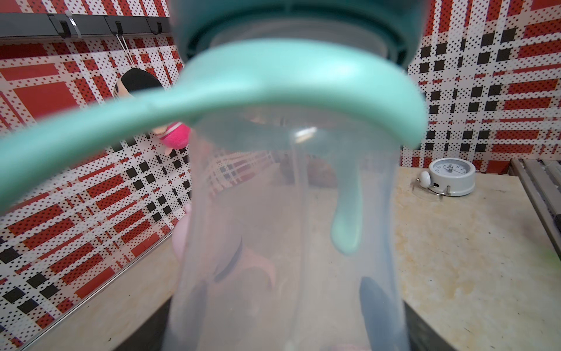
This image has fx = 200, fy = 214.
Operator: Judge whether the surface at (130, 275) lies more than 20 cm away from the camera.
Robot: yes
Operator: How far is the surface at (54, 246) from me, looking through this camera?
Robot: ~39.9 cm
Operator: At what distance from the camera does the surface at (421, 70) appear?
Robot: ~49.8 cm
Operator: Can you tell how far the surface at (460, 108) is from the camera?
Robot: ~48.8 cm
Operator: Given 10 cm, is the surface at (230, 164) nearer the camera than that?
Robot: yes
